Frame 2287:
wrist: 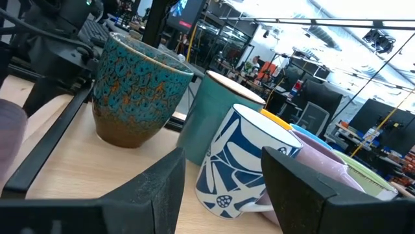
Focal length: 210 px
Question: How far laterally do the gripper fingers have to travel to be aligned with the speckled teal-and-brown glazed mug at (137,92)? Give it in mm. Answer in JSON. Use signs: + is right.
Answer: {"right_mm": -77}

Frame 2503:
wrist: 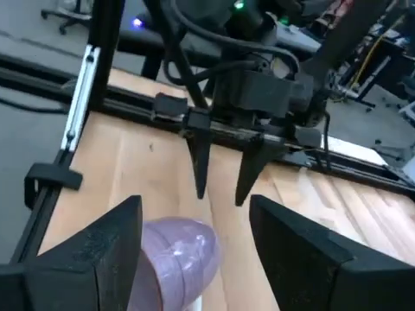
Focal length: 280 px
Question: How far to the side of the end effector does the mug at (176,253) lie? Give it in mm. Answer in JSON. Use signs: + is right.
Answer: {"right_mm": -8}

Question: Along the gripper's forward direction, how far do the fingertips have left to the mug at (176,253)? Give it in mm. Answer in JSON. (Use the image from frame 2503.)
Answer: {"estimate_mm": 85}

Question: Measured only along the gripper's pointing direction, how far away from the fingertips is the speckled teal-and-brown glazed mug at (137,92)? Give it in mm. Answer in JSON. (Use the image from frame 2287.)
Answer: {"estimate_mm": 103}

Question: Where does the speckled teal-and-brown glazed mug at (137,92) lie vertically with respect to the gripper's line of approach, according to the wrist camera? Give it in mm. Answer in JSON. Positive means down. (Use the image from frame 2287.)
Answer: {"down_mm": -7}

